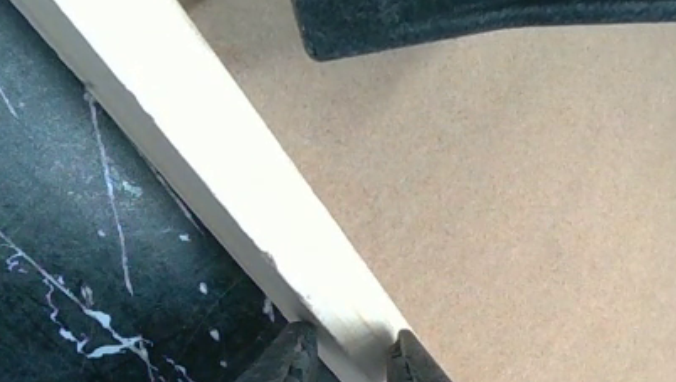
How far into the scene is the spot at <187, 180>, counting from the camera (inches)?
Around 4.8 in
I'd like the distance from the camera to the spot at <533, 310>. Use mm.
Around 191 mm
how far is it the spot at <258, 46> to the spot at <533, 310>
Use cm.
Around 10.7 cm
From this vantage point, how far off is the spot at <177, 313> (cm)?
Around 13.9 cm
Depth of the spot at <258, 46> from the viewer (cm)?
Around 13.0 cm
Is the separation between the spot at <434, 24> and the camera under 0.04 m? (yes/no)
No
